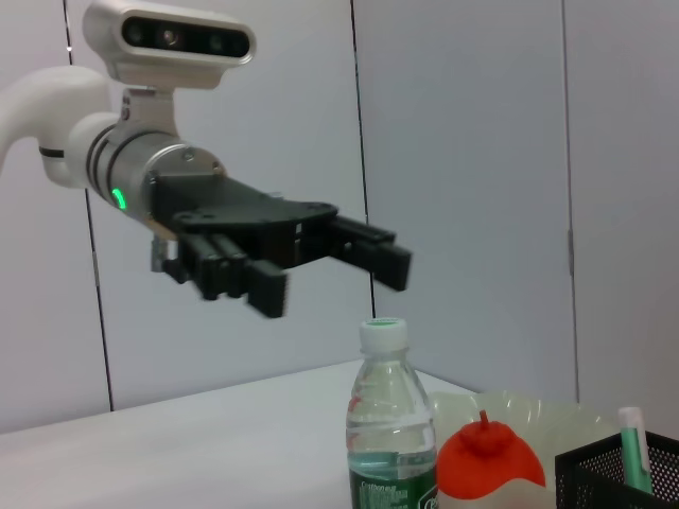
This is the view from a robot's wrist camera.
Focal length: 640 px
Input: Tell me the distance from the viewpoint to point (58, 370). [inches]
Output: 32.8in
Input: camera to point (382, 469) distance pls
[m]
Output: 0.412m
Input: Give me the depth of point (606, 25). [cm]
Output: 60.0cm
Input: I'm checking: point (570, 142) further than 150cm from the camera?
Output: no
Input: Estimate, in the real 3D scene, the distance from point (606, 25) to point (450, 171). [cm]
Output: 27.0cm
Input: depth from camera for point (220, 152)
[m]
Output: 0.904m
